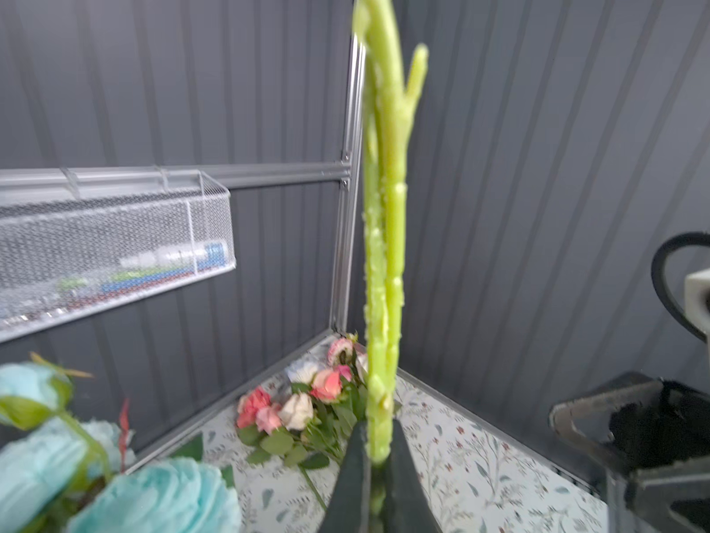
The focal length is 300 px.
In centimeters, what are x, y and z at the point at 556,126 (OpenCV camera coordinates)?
(34.7, -22.5, 49.0)

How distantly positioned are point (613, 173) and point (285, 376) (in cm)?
76.6

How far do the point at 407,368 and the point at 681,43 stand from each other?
2.587 ft

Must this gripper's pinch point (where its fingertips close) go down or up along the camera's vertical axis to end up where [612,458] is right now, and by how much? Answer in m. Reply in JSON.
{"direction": "down", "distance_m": 0.069}

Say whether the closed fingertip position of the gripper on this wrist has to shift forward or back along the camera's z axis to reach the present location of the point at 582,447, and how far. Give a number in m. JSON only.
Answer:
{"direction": "forward", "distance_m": 0.093}

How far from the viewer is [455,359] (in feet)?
2.428

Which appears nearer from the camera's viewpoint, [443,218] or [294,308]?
[443,218]

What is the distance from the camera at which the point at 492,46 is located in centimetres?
52.1

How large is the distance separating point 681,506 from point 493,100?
0.572 metres

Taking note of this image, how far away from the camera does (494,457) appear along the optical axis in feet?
1.969

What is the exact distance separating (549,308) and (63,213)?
2.489 ft

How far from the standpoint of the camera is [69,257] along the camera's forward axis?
0.365 metres

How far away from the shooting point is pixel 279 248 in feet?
2.297

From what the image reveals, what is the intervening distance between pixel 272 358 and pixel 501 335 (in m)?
0.572

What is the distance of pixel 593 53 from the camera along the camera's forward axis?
437mm

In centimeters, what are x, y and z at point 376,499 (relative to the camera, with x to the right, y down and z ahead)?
(0.6, 5.4, 7.3)

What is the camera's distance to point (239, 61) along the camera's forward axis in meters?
0.503

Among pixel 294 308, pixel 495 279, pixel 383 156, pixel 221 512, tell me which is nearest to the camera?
pixel 383 156

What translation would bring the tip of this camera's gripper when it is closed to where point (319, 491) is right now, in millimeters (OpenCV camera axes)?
(-66, 318, 435)

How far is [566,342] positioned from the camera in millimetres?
565

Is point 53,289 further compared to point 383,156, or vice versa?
point 53,289

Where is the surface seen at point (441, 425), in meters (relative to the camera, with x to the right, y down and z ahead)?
(0.197, 0.334, 0.660)

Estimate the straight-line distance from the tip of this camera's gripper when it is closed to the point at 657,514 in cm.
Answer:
14.3

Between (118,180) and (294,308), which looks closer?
(118,180)

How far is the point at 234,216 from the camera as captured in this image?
23.21 inches

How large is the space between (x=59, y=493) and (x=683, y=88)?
2.433 feet

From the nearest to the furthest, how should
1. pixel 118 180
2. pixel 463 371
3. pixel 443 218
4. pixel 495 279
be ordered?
pixel 118 180, pixel 495 279, pixel 443 218, pixel 463 371
